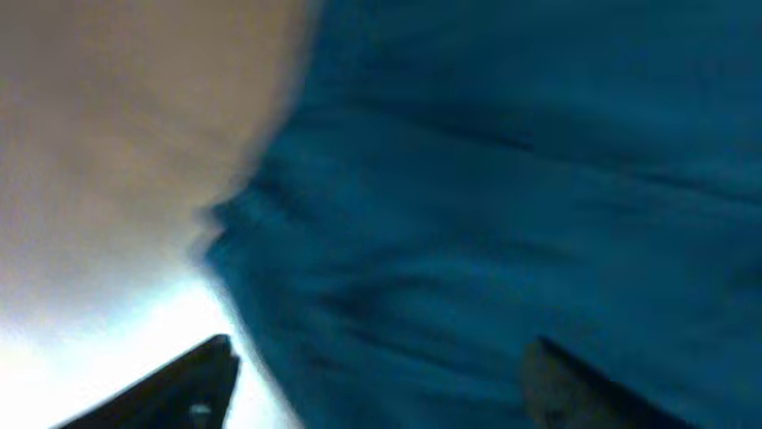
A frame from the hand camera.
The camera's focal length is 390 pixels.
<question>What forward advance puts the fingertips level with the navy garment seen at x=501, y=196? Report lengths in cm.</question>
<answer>10.6 centimetres.</answer>
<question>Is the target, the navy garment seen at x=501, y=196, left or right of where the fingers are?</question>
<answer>Right.</answer>
